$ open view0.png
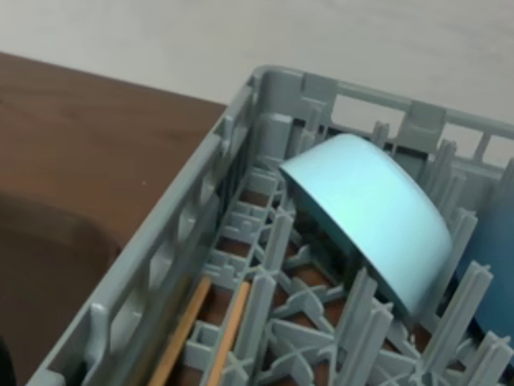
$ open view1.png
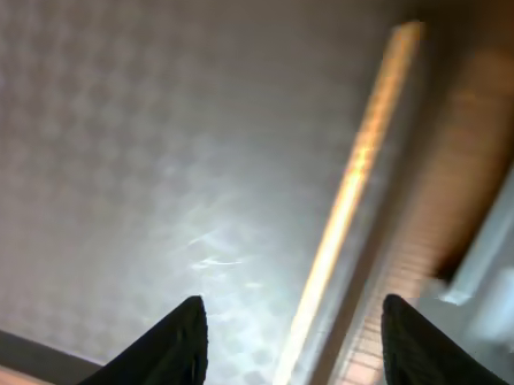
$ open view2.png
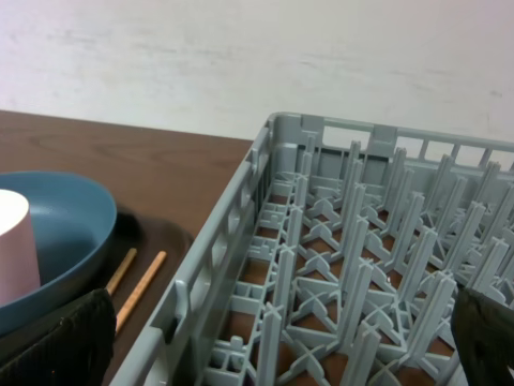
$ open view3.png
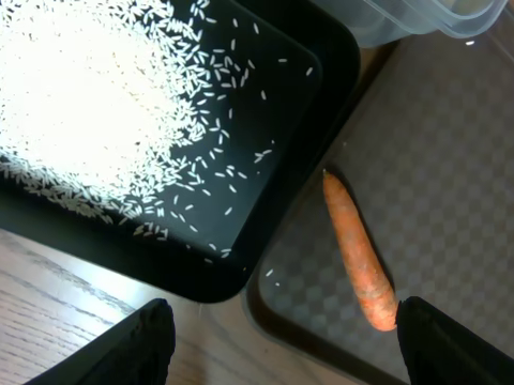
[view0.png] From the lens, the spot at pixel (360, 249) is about 0.27 m away.
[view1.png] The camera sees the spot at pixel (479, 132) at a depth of 0.17 m.
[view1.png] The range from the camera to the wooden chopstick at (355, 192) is 0.19 m.
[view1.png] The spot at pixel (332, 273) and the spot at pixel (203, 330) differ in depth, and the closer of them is the spot at pixel (203, 330).
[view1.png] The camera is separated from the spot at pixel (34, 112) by 0.21 m.
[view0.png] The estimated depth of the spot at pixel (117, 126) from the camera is 0.53 m.
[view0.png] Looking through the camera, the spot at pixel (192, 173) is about 0.28 m away.
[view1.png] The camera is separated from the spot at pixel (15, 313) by 0.25 m.
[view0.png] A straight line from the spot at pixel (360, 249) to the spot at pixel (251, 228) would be 0.14 m long.
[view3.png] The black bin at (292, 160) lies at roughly 0.24 m from the camera.
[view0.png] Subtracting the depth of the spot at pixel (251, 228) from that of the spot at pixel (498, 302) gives -0.10 m.
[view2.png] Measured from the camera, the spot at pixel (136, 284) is 0.32 m away.
